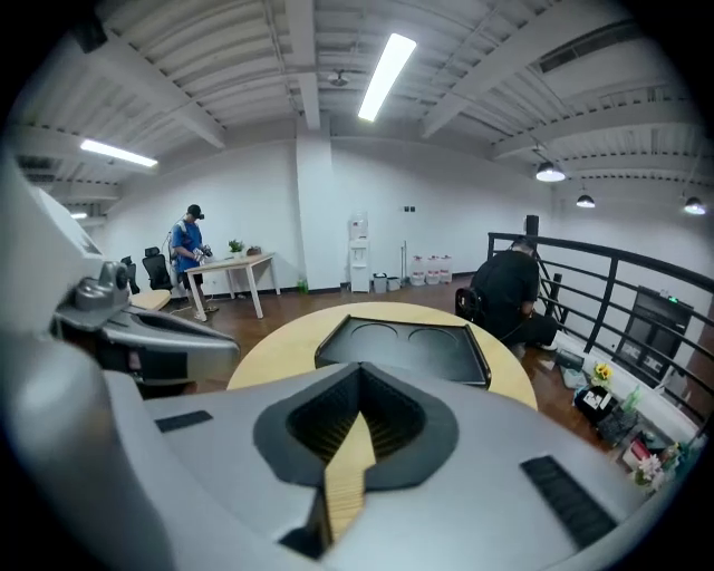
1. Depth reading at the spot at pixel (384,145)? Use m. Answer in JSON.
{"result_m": 2.40}
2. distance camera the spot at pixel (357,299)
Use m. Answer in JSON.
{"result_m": 2.46}
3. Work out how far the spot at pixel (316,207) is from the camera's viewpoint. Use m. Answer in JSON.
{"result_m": 2.39}
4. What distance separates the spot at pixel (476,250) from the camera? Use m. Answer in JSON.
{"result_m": 3.08}
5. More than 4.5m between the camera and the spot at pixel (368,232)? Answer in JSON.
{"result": false}
